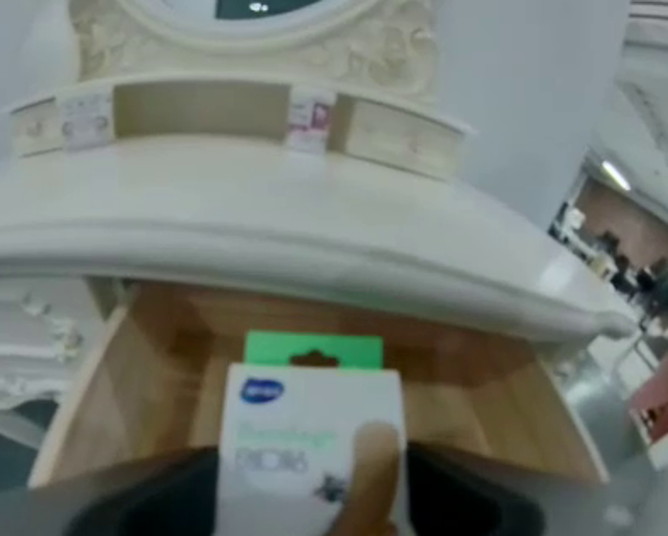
real distance the spot at pixel x=236, y=435 to the open drawer at x=146, y=382 (centimeters) = 13
the spot at pixel x=406, y=329 depth (centimeters) = 23
the spot at pixel x=417, y=277 depth from viewpoint (centimeters) = 12
farther one between the spot at pixel x=317, y=141 and the small plaster box at x=312, y=482 = spot at pixel x=317, y=141
depth excess of the spot at pixel x=204, y=419 over the spot at pixel x=236, y=435 (centimeters) = 8
depth reading for the open drawer at x=146, y=382 (centimeters) = 14
viewer distance to the spot at pixel x=528, y=433 (centimeters) = 16
